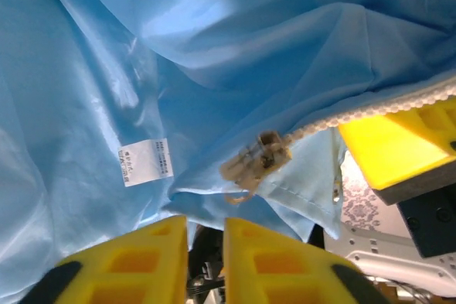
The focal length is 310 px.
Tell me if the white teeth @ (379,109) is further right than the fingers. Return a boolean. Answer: True
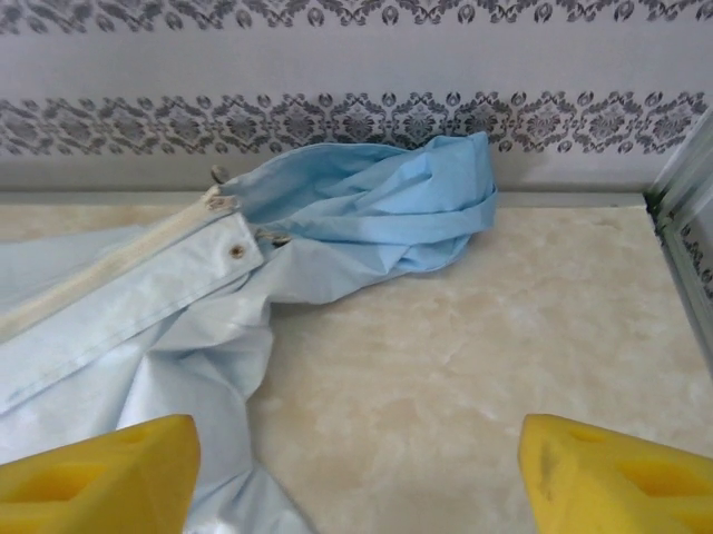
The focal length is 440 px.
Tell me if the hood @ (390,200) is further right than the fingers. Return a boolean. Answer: True
